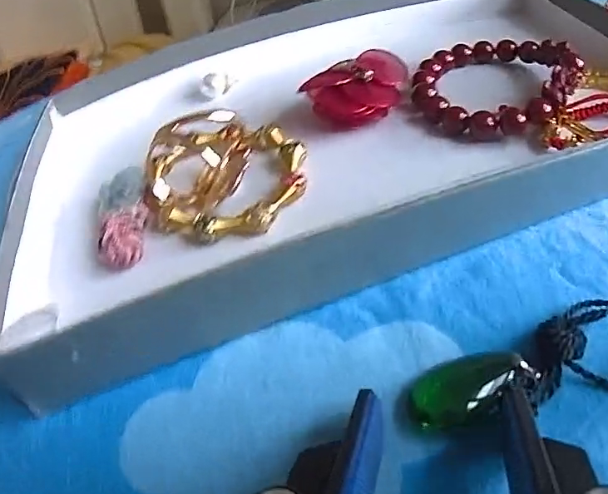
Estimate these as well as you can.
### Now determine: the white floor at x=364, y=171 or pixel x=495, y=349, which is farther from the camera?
the white floor at x=364, y=171

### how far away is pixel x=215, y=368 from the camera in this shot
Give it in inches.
approx. 5.8 in

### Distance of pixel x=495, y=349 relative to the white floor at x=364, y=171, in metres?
approx. 0.088 m

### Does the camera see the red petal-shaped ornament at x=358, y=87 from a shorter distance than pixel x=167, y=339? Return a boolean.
false

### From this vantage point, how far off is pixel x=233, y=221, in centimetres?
approx. 17.9 cm

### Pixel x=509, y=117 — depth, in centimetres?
approx. 18.1 cm

